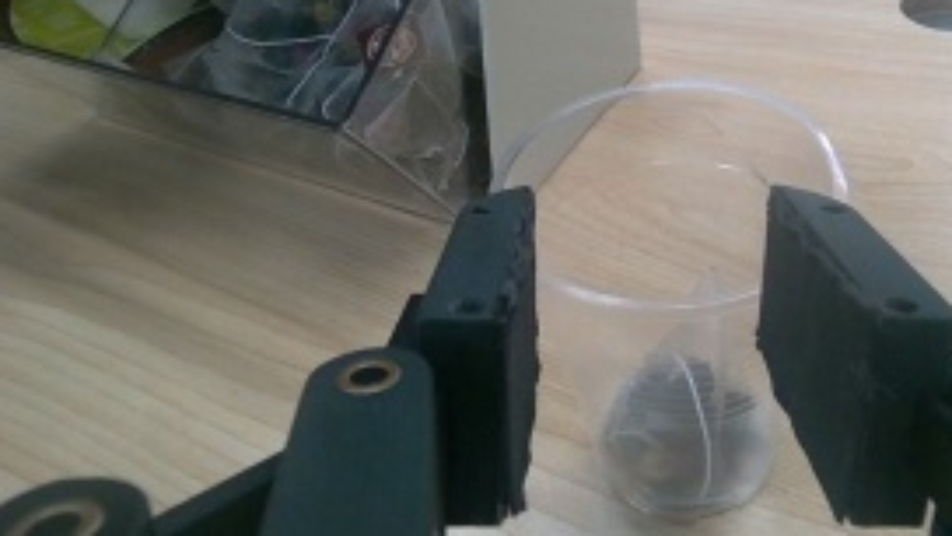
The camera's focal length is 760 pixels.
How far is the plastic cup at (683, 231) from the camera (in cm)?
18.6
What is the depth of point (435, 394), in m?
0.07
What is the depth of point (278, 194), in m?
0.32
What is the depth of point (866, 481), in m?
0.08
